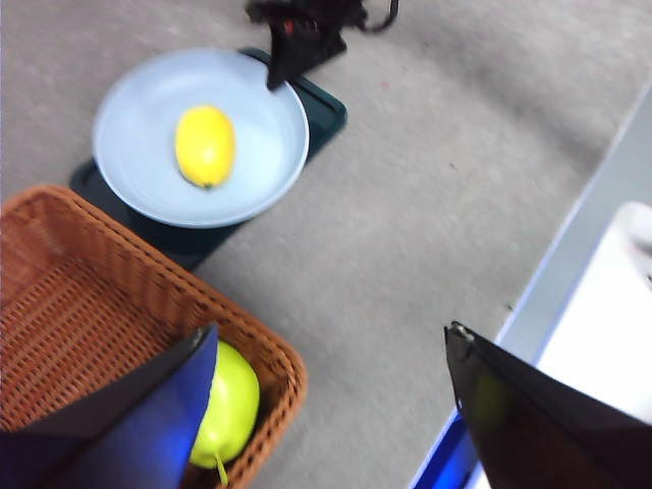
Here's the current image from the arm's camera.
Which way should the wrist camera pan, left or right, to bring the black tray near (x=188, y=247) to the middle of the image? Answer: left
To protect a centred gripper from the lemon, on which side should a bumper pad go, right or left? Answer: left
